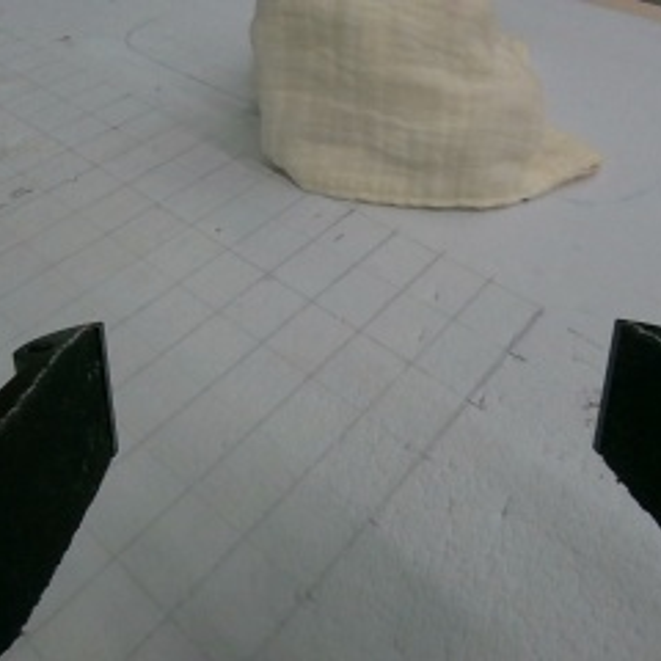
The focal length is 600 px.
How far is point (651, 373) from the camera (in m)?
0.09
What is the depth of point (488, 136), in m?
0.22
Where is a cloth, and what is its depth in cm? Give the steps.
Position in the image: (403, 122)
Endpoints: (260, 104), (541, 104)
Apparent span = 541 - 260 = 281 px
True span ≈ 10.7 cm
Distance = focal length × true span / apparent span = 600 × 10.7 / 281 = 22.8 cm
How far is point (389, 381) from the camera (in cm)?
17.3
